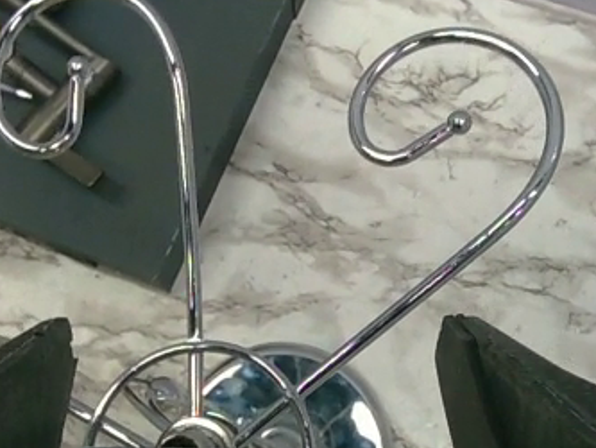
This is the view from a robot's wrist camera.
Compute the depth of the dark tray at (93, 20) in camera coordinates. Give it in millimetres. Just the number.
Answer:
529
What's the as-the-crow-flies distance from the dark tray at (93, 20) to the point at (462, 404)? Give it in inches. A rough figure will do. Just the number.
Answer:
19
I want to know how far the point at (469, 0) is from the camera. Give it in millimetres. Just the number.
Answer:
569
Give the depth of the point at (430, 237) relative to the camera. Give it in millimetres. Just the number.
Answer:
511
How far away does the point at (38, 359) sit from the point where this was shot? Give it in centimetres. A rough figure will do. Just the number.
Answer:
13
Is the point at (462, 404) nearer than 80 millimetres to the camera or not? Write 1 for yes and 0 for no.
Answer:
0
